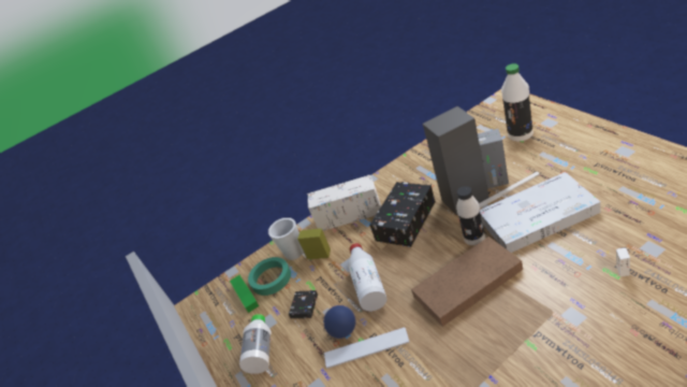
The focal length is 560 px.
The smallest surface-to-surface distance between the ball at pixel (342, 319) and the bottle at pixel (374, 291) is 23 mm.
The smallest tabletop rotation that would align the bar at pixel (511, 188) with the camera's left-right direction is 24 degrees.
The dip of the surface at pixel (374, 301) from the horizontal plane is 90 degrees.
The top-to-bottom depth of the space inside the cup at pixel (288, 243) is 85 mm.
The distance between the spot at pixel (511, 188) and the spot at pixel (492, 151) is 110 mm.
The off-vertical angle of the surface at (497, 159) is 0 degrees.
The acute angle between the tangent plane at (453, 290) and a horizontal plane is 0 degrees.
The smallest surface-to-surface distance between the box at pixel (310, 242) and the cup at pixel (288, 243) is 8 mm.
